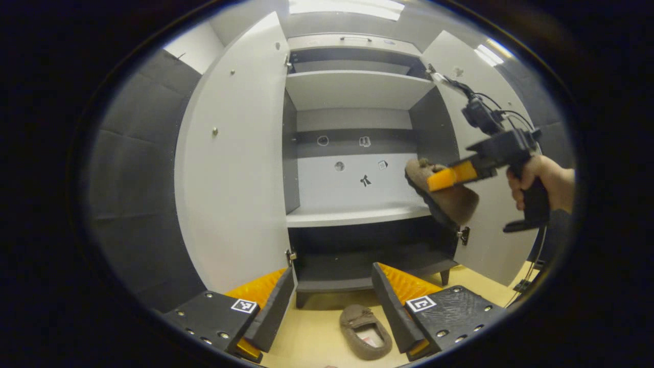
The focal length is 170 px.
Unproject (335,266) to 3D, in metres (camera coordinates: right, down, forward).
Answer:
(0.027, 0.270, 0.431)

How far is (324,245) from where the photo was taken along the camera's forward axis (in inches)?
22.39

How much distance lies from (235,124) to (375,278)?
25.1 centimetres

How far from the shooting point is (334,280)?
1.168 feet

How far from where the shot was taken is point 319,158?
1.981 feet

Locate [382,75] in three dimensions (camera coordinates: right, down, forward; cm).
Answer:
(18.0, -40.1, 38.9)

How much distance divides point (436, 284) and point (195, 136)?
0.69 m

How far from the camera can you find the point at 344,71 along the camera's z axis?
391 mm

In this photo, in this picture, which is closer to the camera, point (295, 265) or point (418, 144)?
point (295, 265)

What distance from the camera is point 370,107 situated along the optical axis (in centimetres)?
60.5

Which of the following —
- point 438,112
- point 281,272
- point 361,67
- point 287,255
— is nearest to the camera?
point 281,272

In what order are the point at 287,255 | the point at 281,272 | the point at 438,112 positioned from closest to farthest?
the point at 281,272, the point at 287,255, the point at 438,112

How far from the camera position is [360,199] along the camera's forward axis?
0.60 m

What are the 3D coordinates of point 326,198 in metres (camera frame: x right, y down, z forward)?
(-0.002, 0.054, 0.603)

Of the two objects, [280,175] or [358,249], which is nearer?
[280,175]

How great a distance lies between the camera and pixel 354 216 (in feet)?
1.14

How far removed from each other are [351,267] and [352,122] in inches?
23.09

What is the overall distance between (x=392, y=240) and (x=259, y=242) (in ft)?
1.69

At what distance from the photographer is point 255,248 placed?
7.94 inches

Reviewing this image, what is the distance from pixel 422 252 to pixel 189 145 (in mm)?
626

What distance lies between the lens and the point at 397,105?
1.861ft

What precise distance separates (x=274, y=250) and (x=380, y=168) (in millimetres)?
494
